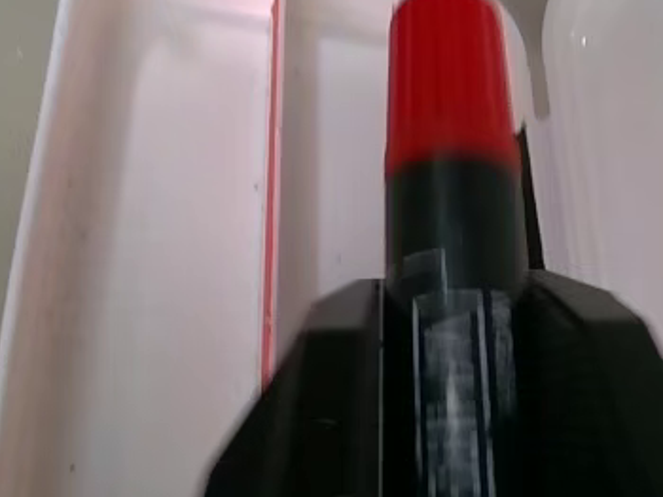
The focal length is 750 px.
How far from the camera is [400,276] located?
0.295ft

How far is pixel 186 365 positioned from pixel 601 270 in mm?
75

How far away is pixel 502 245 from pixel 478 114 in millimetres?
20

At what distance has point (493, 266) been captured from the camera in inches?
3.43

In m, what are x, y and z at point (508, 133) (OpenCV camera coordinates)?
(0.025, -0.016, 0.102)

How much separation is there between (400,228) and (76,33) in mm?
82

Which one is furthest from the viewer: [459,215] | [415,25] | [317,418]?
[415,25]

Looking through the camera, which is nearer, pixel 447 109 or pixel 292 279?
pixel 447 109

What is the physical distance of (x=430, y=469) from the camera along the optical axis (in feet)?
0.244

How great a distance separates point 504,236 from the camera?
0.295 feet

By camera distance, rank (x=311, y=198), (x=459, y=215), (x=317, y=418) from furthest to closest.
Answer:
(x=311, y=198)
(x=459, y=215)
(x=317, y=418)

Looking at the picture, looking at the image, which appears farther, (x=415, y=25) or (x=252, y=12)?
(x=252, y=12)

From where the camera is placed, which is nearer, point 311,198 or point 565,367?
point 565,367

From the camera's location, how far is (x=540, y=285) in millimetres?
88

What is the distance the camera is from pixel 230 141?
0.473 feet

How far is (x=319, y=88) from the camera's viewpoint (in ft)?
0.494

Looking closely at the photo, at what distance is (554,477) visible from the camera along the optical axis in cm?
7.1

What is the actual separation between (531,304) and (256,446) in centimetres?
3.8

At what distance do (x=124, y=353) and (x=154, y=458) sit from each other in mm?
18

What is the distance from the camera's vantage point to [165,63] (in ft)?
0.481

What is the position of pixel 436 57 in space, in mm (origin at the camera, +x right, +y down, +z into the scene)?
(15, -27, 106)

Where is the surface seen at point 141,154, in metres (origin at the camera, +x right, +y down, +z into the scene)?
(-0.035, -0.017, 0.140)
